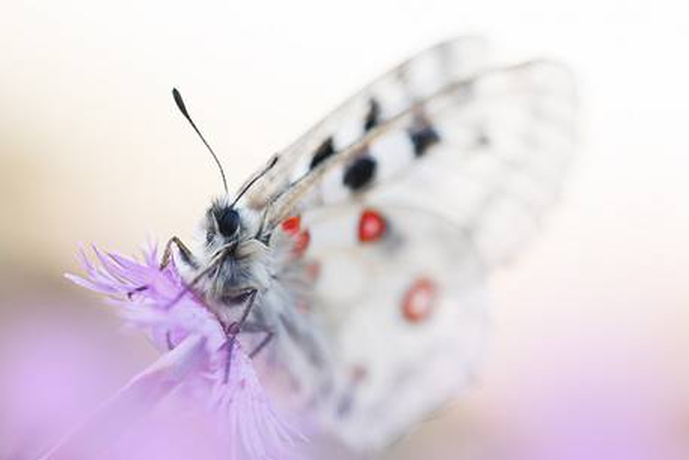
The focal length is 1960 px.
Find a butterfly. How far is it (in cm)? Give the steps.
Pixel: (386, 234)
Edge pixels: (278, 361), (534, 62)
Size in pixels = √((534 - 278)² + (361 - 62)²) = 394 px
True size ≈ 4.2 cm
Depth = focal length · true size / size in pixels = 1960 · 4.2 / 394 = 20.9 cm
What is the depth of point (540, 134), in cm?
21.6
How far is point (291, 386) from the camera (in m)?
0.207
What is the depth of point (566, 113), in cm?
21.7
